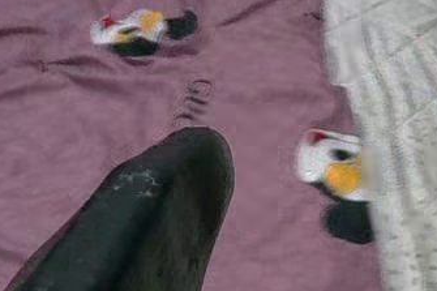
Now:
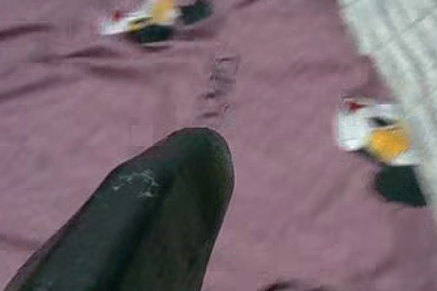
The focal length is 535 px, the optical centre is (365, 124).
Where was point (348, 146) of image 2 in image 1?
[306, 178]
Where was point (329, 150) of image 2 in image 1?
[287, 181]
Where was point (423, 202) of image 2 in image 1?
[368, 240]
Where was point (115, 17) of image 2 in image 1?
[105, 25]
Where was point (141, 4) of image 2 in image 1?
[132, 13]
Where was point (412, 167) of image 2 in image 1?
[364, 203]
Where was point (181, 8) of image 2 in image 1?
[169, 21]
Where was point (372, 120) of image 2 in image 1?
[334, 153]
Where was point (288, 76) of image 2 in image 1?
[260, 102]
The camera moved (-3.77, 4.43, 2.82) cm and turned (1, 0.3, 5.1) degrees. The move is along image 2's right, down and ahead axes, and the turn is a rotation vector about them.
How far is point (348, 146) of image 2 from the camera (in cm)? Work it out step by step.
In image 1: (306, 178)
Lens distortion: small
With the camera's turn undone = (306, 178) rotated by (-1, -0.3, -5.1) degrees = (309, 193)
Disparity in y = 193 - 146 = 47 px
Pixels from centre = 193 - 124 = 69 px
Depth = (focal length * move down - pixels from centre * move ahead) / disparity = (535 * 4.43 - 69 * 2.82) / 47 = (2370.05 - 194.58) / 47 = 2175.47 / 47 = 46.3 cm
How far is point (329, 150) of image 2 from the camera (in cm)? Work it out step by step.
In image 1: (287, 181)
Lens distortion: small
With the camera's turn undone = (287, 181) rotated by (-1, -0.3, -5.1) degrees = (290, 197)
Disparity in y = 197 - 150 = 47 px
Pixels from centre = 197 - 124 = 73 px
Depth = (focal length * move down - pixels from centre * move ahead) / disparity = (535 * 4.43 - 73 * 2.82) / 47 = (2370.05 - 205.86) / 47 = 2164.19 / 47 = 46.0 cm
